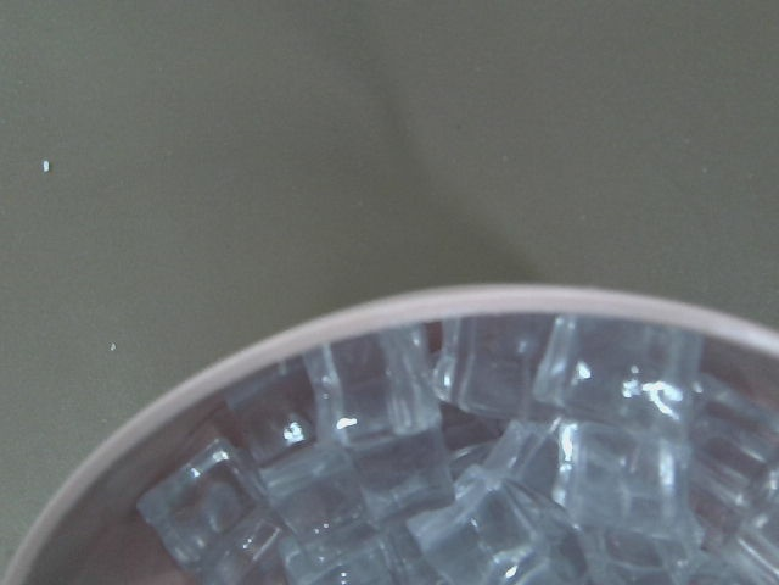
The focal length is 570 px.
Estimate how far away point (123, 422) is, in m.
0.197
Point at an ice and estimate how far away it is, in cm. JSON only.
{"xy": [509, 341], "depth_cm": 16.1}
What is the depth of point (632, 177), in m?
0.174
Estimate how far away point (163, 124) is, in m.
0.175
